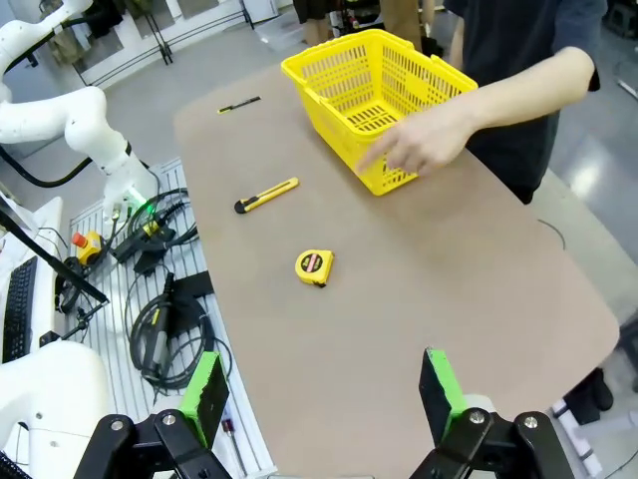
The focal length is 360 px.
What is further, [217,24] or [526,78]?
[217,24]

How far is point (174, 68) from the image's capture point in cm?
330.5

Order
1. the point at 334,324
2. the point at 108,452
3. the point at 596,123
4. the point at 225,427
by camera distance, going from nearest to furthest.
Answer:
the point at 108,452, the point at 334,324, the point at 225,427, the point at 596,123

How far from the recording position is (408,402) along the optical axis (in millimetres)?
478

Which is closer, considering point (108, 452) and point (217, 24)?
point (108, 452)

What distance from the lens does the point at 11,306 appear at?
819 mm

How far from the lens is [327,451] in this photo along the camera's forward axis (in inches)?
18.08

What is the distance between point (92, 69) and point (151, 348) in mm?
4012

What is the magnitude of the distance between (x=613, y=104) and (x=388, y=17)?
6.182 feet

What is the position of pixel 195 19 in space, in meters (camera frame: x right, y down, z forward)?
(-1.399, -2.600, 3.387)

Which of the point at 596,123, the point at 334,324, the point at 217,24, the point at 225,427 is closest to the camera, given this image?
the point at 334,324

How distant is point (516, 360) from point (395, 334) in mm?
196

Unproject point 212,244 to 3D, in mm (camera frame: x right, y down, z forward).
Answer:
(-214, -7, 711)

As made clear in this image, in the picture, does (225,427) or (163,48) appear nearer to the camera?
(225,427)

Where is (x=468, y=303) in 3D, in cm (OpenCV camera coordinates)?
(23.7, 8.8, 54.0)

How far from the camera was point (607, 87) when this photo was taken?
82.47 inches

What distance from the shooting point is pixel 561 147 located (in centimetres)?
183.6

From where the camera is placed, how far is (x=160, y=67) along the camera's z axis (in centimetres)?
342.0

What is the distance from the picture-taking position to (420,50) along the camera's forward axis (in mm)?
2065

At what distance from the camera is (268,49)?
3.045 meters

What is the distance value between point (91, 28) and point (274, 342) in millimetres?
4038

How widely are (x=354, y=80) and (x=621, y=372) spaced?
5.078 feet

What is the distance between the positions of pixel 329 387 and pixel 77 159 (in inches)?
130.37
